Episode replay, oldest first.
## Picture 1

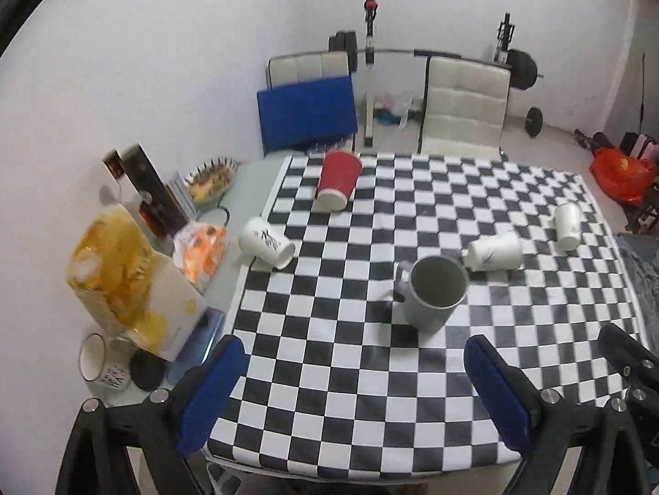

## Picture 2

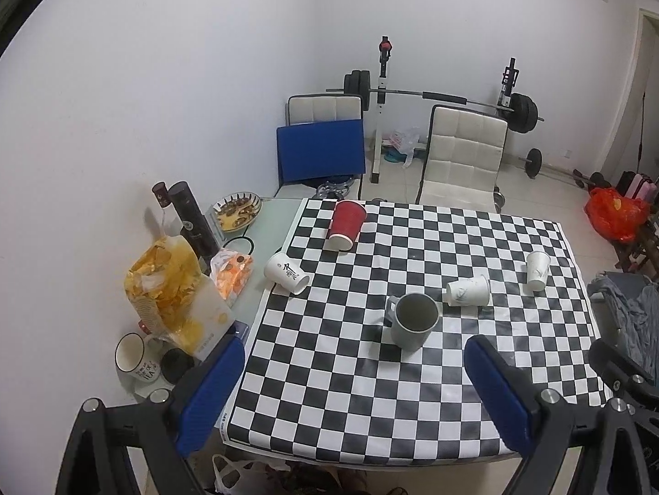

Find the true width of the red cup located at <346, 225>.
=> Approximately 3.1 in.
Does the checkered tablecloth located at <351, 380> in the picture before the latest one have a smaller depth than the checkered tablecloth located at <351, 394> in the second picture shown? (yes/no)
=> Yes.
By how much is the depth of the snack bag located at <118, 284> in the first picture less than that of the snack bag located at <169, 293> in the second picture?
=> 4.5 in.
